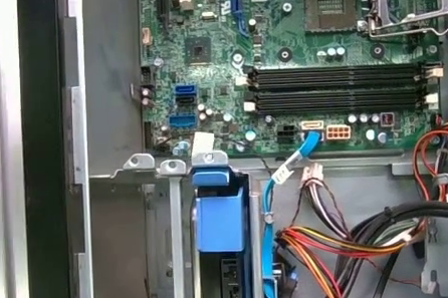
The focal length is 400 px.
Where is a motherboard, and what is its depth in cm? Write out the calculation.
Pixel: (259, 53)
Edge pixels: (141, 52), (439, 52)
Apparent size = 439 - 141 = 298 px
True size ≈ 24.9 cm
Distance from the camera = focal length * true size / apparent size = 400 * 24.9 / 298 = 33.4 cm
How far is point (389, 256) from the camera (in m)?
0.344
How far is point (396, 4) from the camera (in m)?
0.326
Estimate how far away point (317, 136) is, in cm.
29.2
